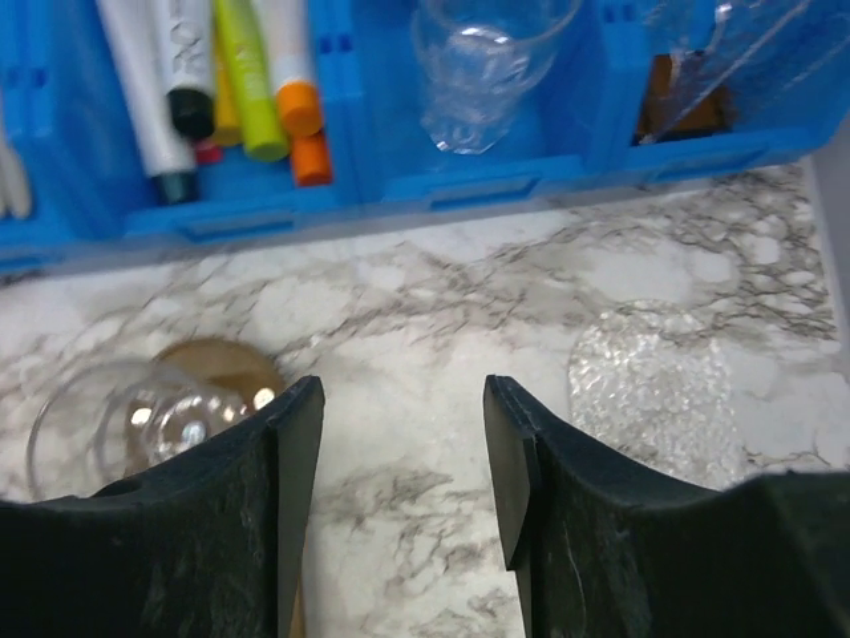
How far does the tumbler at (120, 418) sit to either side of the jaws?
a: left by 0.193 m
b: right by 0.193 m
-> a: left by 0.193 m
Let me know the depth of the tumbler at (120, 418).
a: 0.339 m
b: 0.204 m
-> a: 0.339 m
